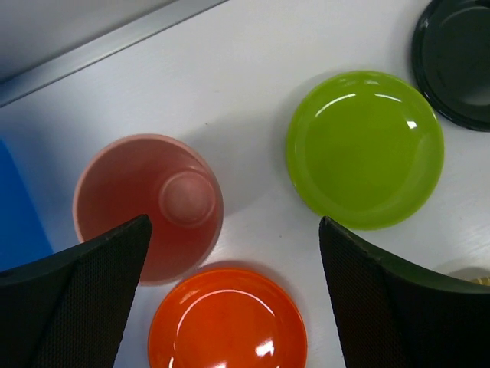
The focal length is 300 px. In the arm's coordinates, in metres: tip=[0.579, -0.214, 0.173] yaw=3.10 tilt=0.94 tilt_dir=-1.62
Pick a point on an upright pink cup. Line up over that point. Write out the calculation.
Upright pink cup: at (145, 205)
Going straight down, the gripper lands at: (237, 211)
Error right in the picture ≈ -0.079 m
Error up in the picture ≈ 0.005 m
Picture right, in the arm's axes = (cos(yaw), sin(yaw)) = (cos(3.10), sin(3.10)) = (-0.999, 0.042)
Picture up, in the arm's axes = (-sin(yaw), cos(yaw)) = (-0.042, -0.999)
Move = error right × picture right + error up × picture up = -0.079 × (-0.999, 0.042) + 0.005 × (-0.042, -0.999) = (0.079, -0.008) m
Target = tip + move = (0.579, -0.214) + (0.079, -0.008) = (0.658, -0.222) m
Distance to move = √(0.079² + (-0.008)²) = 0.079 m
Already lined up (within 0.02 m)? 0.079 ≥ 0.02, so no
